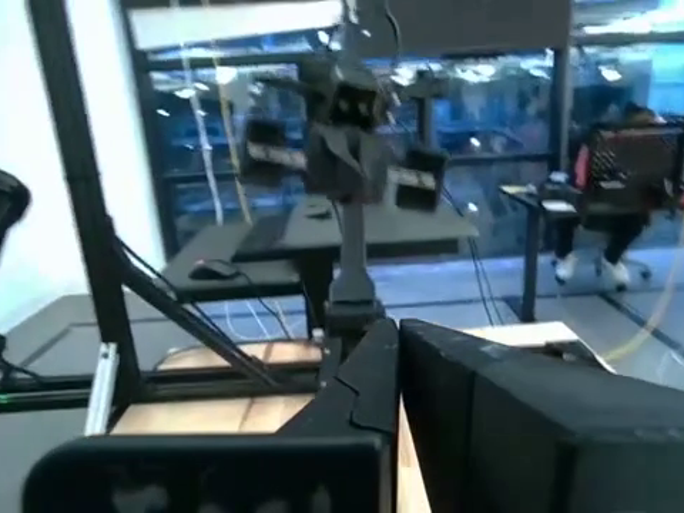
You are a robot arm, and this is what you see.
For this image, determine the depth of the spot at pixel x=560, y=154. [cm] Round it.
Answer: That's 344 centimetres.
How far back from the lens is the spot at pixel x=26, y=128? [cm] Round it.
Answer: Roughly 284 centimetres from the viewpoint.
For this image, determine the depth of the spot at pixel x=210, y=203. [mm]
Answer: 3631 millimetres from the camera.
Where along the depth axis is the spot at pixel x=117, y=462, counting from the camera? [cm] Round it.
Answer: Roughly 4 centimetres from the viewpoint.
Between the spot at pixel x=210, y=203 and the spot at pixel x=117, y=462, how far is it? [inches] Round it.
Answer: About 148 inches.
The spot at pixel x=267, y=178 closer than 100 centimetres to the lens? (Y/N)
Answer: Y
